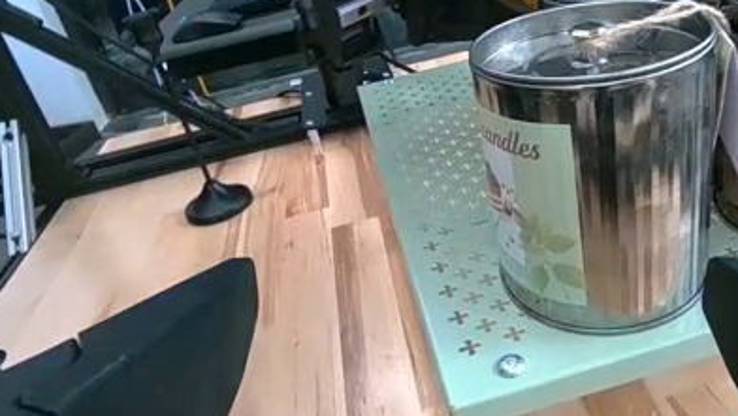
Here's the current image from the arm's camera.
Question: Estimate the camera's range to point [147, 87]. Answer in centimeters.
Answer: 72.8 cm

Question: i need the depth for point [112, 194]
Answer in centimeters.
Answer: 77.0 cm

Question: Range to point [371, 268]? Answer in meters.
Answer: 0.504 m

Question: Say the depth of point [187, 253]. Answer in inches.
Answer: 23.7 in

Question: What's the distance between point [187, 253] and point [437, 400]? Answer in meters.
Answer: 0.323 m

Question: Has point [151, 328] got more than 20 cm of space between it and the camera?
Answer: nope

